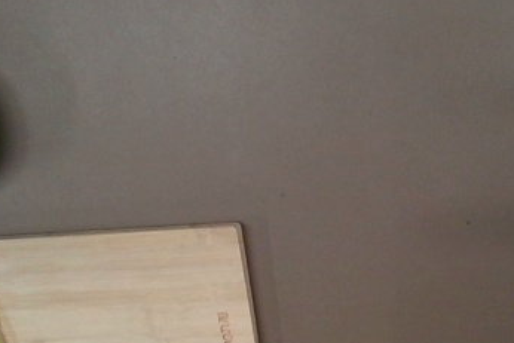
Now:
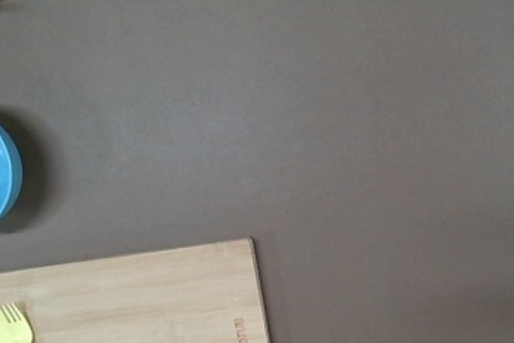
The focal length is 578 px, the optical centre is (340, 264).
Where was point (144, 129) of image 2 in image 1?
[115, 87]
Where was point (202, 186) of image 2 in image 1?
[184, 159]
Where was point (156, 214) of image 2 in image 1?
[131, 188]
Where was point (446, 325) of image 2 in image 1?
[457, 336]
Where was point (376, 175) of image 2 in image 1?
[390, 161]
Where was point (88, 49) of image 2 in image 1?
out of view
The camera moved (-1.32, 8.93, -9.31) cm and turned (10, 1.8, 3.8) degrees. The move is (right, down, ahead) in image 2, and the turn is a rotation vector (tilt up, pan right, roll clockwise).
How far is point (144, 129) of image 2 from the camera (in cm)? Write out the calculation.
Same point in image 1: (115, 87)
Lens distortion: small
Corrected for the turn = (115, 87) rotated by (-10, -1.8, -3.8) degrees = (94, 206)
Parallax in y = 206 − 129 = 77 px
Pixels from centre = 206 − 264 = -58 px
Depth = (focal length × move down − pixels from centre × move ahead) / parallax = (578 × 8.93 − (-58) × (-9.31)) / 77 = (5161.54 − 539.98) / 77 = 4621.56 / 77 = 60.0 cm
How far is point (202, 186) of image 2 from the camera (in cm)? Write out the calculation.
Same point in image 1: (184, 159)
Lens distortion: small
Corrected for the turn = (184, 159) rotated by (-10, -1.8, -3.8) degrees = (163, 272)
Parallax in y = 272 − 186 = 86 px
Pixels from centre = 272 − 264 = 8 px
Depth = (focal length × move down − pixels from centre × move ahead) / parallax = (578 × 8.93 − 8 × (-9.31)) / 86 = (5161.54 − (-74.48)) / 86 = 5236.02 / 86 = 60.9 cm
